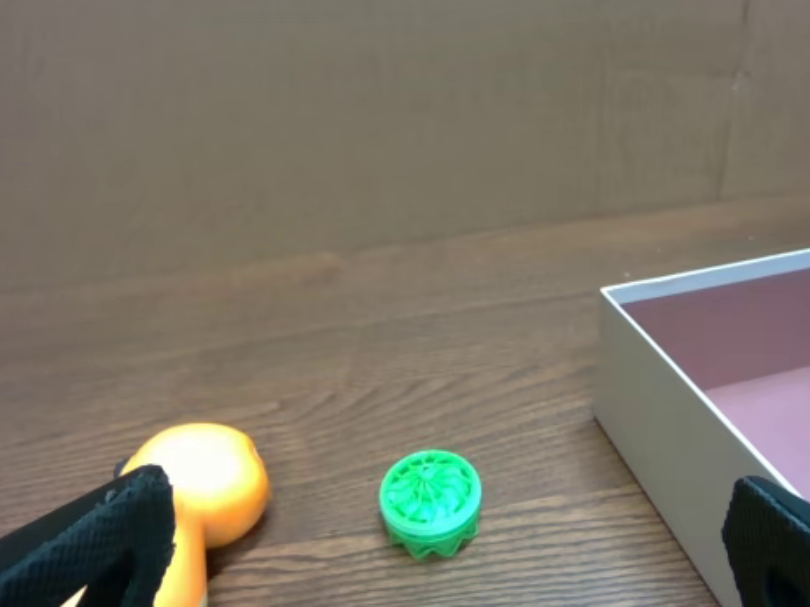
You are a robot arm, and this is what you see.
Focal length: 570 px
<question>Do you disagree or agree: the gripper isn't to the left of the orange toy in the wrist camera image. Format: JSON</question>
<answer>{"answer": "agree"}</answer>
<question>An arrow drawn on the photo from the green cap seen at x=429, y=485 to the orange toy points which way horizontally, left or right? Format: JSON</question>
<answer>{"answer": "left"}</answer>
